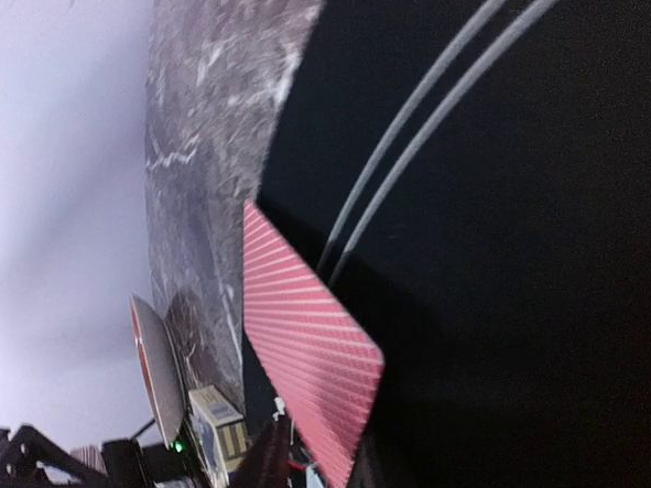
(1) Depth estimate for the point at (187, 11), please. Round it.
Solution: 22 cm
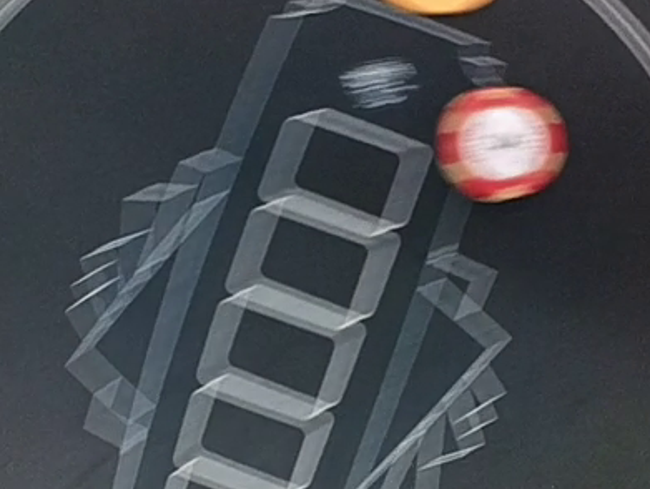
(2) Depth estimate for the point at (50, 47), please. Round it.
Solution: 21 cm
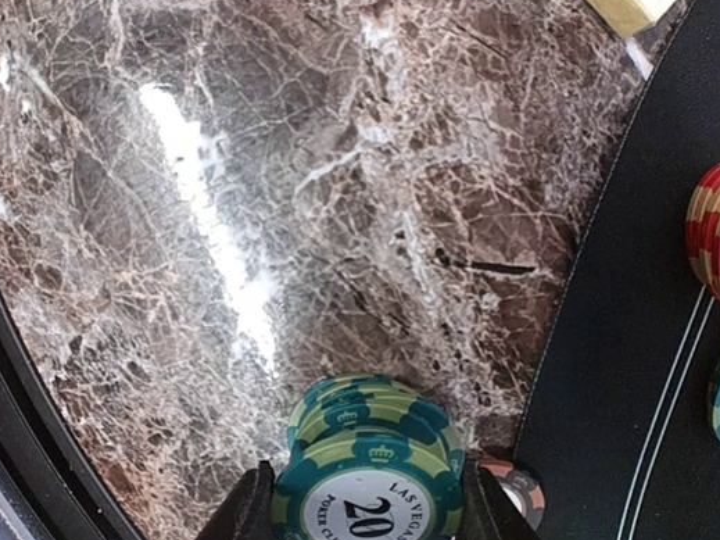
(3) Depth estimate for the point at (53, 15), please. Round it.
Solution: 11 cm
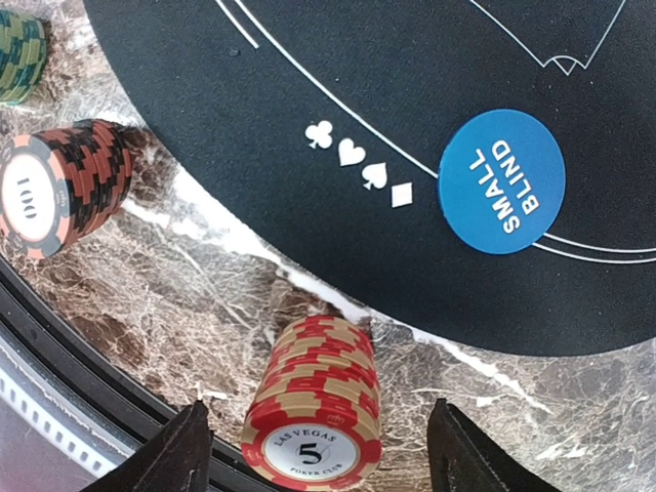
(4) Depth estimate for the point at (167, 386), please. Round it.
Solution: 15 cm
